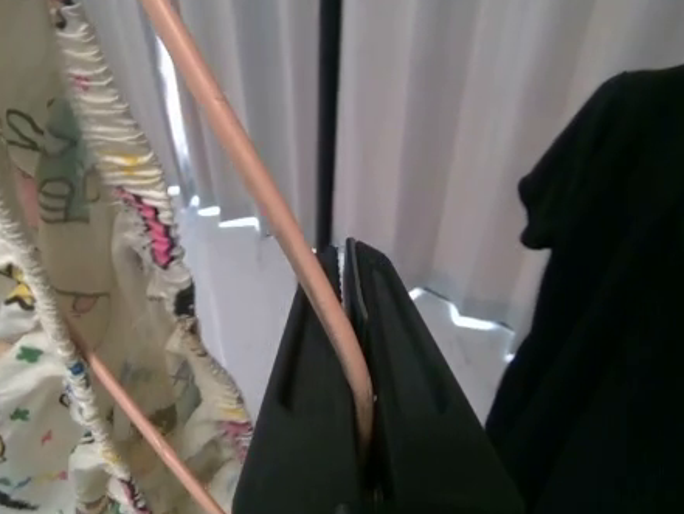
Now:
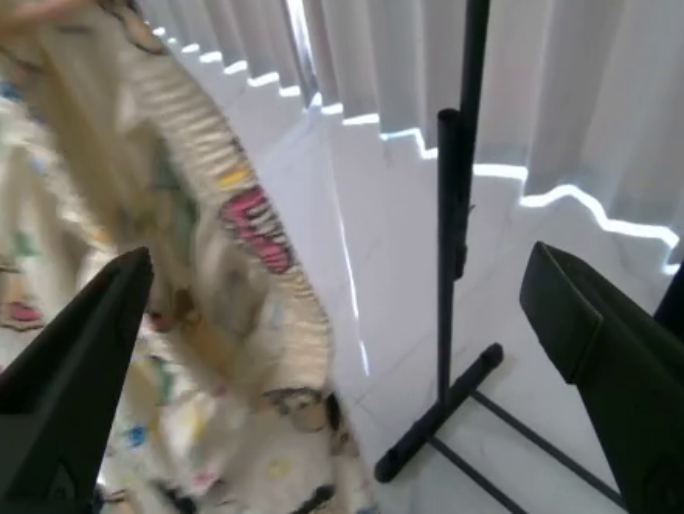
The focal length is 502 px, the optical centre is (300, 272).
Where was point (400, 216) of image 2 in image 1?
[277, 316]
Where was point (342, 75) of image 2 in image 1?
[218, 181]
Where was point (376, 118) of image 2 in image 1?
[251, 224]
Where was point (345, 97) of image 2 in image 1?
[221, 201]
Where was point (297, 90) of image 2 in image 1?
[176, 190]
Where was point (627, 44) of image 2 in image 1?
[459, 174]
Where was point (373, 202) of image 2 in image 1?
[250, 303]
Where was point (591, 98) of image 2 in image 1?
[436, 214]
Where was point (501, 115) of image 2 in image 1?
[364, 224]
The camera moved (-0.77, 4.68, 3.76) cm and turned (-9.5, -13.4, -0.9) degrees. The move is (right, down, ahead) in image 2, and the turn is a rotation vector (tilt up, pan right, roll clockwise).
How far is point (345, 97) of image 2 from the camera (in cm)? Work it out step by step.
Match in image 1: (221, 201)
Lens distortion: small
With the camera's turn undone = (221, 201) rotated by (9.5, 13.4, 0.9) degrees = (340, 114)
Shift in y = 114 − 97 = 17 px
Pixels from centre = 114 − 272 = -158 px
Depth = (focal length × move down − pixels from centre × move ahead) ÷ shift = (502 × 4.68 − (-158) × 3.76) ÷ 17 = (2349.36 − (-594.08)) ÷ 17 = 2943.44 ÷ 17 = 173.1 cm
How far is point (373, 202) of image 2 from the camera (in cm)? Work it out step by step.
Match in image 1: (250, 303)
Lens distortion: small
With the camera's turn undone = (250, 303) rotated by (9.5, 13.4, 0.9) degrees = (368, 219)
Shift in y = 219 − 202 = 17 px
Pixels from centre = 219 − 272 = -53 px
Depth = (focal length × move down − pixels from centre × move ahead) ÷ shift = (502 × 4.68 − (-53) × 3.76) ÷ 17 = (2349.36 − (-199.28)) ÷ 17 = 2548.64 ÷ 17 = 149.9 cm
